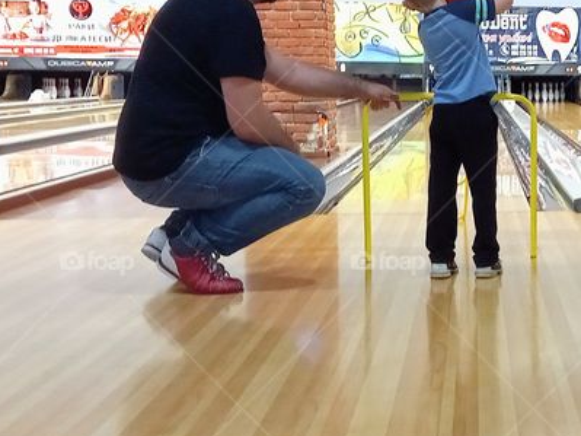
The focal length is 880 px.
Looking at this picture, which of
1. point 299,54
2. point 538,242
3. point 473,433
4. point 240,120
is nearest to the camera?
point 473,433

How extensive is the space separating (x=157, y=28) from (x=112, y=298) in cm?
66

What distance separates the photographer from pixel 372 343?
1726 mm

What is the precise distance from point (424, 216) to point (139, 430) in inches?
80.4

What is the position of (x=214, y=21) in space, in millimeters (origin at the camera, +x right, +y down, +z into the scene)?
(-157, -412, 1835)

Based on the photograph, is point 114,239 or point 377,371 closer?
point 377,371

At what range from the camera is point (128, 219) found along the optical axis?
3.24 metres

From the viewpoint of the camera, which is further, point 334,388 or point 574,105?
point 574,105

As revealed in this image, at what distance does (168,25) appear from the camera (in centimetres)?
187

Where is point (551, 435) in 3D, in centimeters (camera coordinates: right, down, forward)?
(38, 31, 126)

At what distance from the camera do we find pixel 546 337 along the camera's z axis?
172cm

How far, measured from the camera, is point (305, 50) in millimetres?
4612

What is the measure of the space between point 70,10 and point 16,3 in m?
0.58

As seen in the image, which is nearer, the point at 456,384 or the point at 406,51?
the point at 456,384

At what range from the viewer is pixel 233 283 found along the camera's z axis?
2.15 metres

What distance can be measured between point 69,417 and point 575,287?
1.26 m

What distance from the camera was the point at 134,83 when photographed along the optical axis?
6.45 ft

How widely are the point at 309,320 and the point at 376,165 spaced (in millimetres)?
3106

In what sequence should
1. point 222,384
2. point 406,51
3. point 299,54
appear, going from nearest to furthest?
point 222,384
point 299,54
point 406,51

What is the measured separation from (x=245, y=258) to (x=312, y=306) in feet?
1.92

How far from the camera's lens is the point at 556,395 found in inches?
55.2

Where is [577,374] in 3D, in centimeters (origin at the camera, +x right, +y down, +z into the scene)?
(50, 27, 150)

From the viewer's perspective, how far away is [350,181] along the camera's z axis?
4.09m
